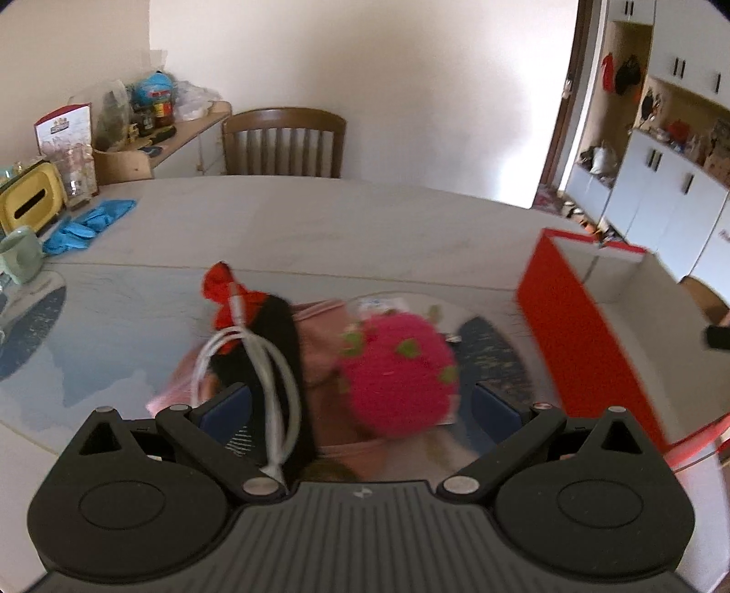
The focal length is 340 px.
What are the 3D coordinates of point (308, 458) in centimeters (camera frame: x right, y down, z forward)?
(-3.8, 11.2, 22.1)

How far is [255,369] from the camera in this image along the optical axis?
8.94 inches

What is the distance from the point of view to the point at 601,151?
215.6 centimetres

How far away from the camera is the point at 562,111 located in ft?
7.606

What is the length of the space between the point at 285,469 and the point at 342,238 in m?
0.349

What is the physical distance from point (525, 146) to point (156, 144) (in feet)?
4.415

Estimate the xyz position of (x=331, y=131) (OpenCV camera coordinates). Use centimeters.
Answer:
(-10.6, -59.2, 108.5)

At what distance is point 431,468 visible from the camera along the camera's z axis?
252 millimetres

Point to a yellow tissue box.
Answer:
(30, 200)

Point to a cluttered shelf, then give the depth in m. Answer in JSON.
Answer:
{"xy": [151, 114], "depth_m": 0.867}

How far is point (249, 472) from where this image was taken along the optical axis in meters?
0.062

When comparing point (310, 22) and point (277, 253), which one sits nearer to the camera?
point (277, 253)

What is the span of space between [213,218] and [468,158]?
1.083 m

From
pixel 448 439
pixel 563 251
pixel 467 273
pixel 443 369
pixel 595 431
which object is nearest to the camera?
pixel 595 431

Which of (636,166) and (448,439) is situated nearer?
(448,439)

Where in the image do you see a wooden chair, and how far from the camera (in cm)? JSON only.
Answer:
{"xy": [283, 141], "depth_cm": 114.2}

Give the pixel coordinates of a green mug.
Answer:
[21,255]

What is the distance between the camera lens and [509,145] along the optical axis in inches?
46.62

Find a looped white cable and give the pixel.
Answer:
(260, 374)

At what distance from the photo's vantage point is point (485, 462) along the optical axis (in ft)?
0.212

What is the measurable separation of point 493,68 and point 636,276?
1030 mm

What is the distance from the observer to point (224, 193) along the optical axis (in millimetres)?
586
